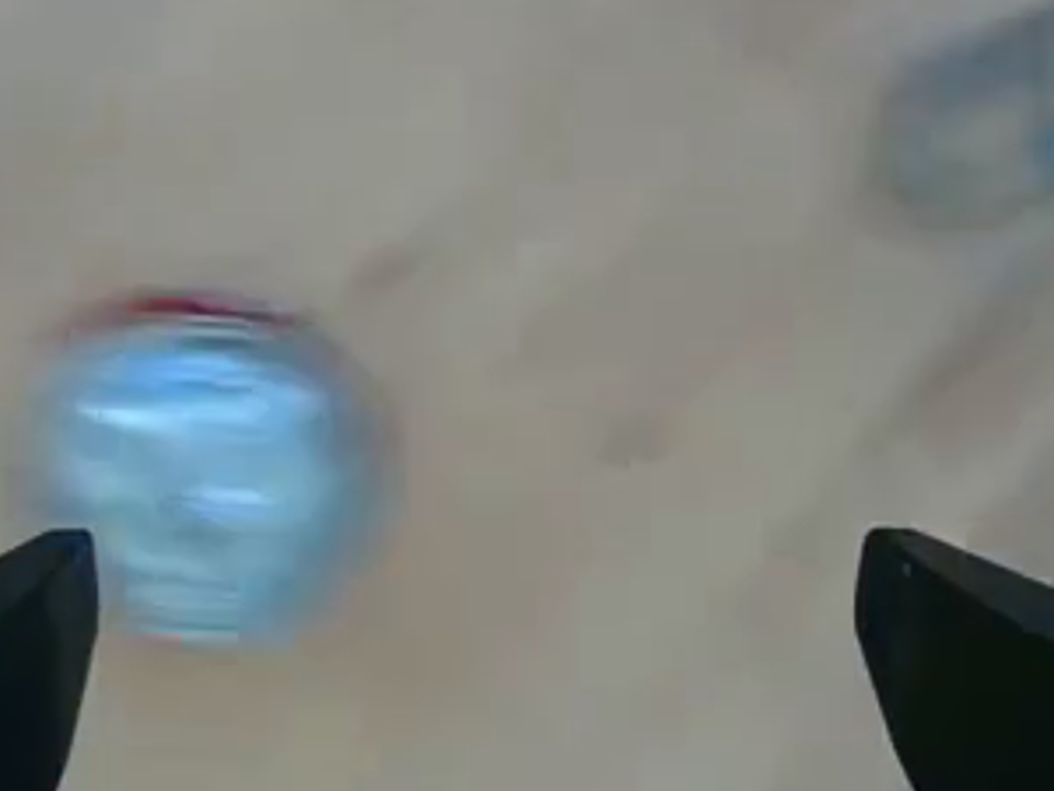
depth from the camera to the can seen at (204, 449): 31.2 centimeters
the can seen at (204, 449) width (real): 9.4 centimeters
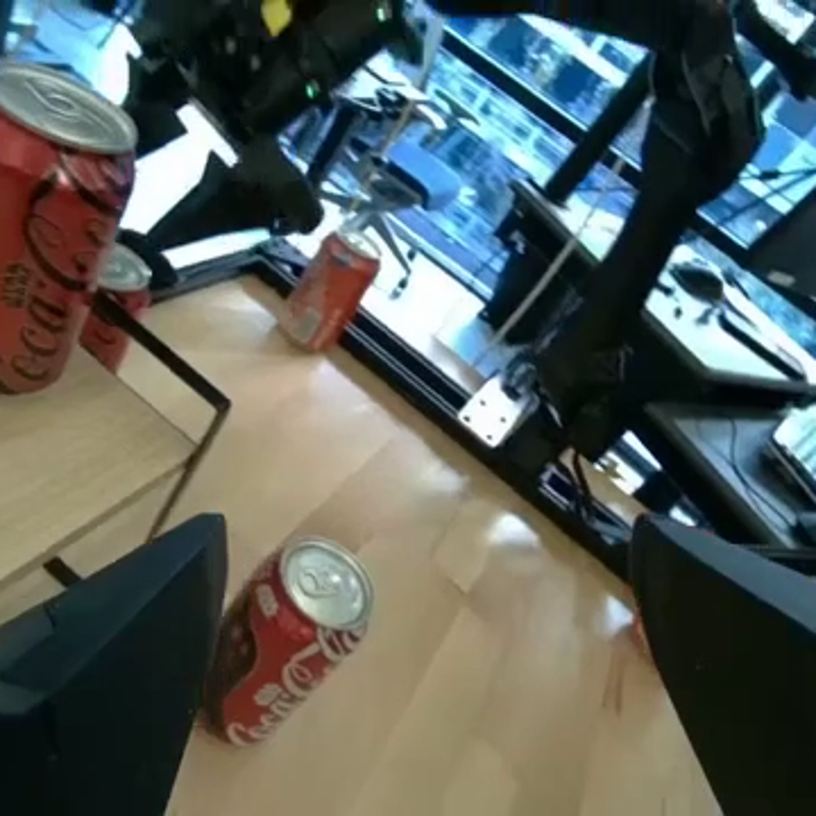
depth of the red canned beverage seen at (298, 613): 35.0 centimeters
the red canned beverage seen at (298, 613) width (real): 5.9 centimeters
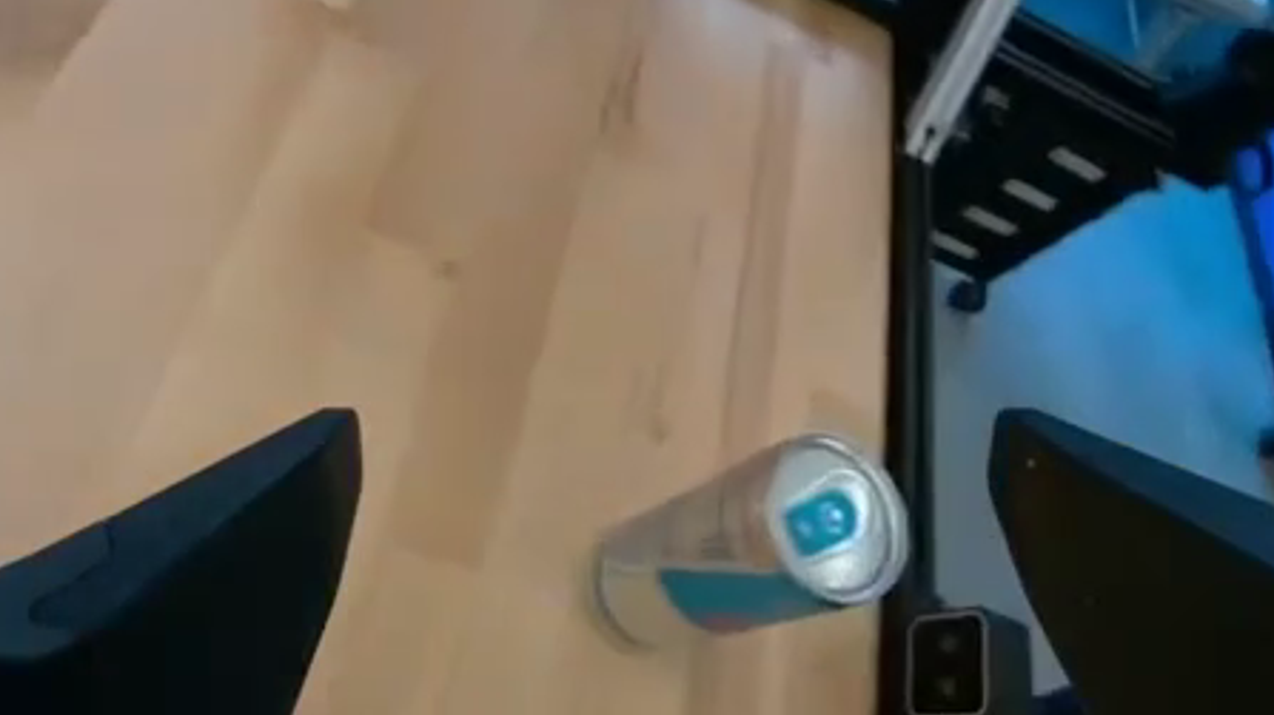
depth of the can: 27.1 centimeters
